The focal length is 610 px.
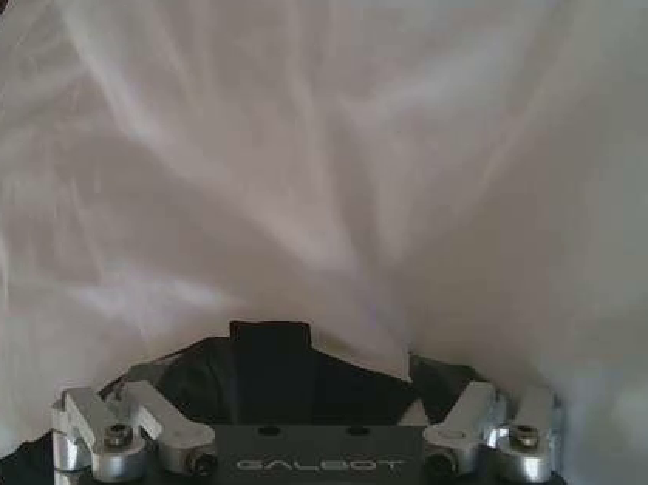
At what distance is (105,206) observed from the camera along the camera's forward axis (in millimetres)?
401

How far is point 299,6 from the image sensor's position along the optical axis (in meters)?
0.303

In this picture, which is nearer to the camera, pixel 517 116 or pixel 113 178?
pixel 517 116

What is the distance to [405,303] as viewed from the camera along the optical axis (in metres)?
0.203

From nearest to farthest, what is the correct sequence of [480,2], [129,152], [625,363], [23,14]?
[625,363] < [480,2] < [129,152] < [23,14]

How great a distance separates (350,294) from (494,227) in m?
0.066

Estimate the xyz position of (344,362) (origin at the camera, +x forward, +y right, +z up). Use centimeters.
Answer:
(21.8, 0.7, -4.3)

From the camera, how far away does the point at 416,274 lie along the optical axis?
0.663ft

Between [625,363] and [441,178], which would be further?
[441,178]

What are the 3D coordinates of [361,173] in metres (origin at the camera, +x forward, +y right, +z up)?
(0.237, 0.014, 0.027)

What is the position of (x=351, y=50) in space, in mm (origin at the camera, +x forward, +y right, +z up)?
(262, 12, 83)

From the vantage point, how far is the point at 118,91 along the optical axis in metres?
0.447

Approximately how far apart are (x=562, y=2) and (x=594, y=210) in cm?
7.4

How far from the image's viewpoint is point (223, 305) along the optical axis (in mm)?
289

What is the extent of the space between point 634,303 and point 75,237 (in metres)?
0.372

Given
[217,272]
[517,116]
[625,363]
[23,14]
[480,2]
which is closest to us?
[625,363]

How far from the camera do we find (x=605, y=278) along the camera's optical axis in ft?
0.483

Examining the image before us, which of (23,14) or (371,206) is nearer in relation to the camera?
(371,206)

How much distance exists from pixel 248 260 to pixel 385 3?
0.421 feet

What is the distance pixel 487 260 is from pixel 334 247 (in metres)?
0.075

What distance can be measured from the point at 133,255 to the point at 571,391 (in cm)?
27.3

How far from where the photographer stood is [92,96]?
0.500 m

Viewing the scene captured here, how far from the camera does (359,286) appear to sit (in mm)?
223
